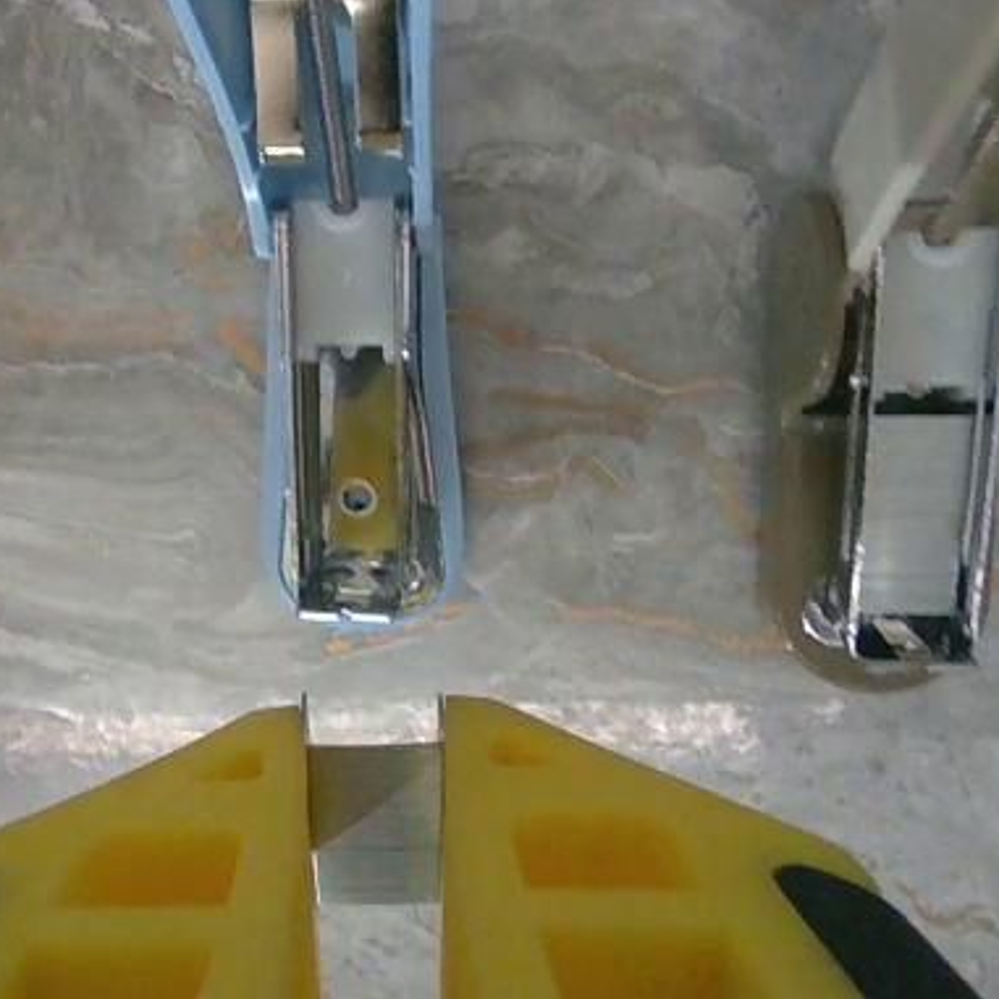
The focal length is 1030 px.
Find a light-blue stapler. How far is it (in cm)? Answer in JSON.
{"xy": [339, 140], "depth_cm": 11.9}
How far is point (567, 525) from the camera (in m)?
0.145
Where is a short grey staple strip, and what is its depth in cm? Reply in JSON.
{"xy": [373, 832], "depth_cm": 9.0}
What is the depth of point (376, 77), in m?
0.115
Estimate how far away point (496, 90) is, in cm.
13.8
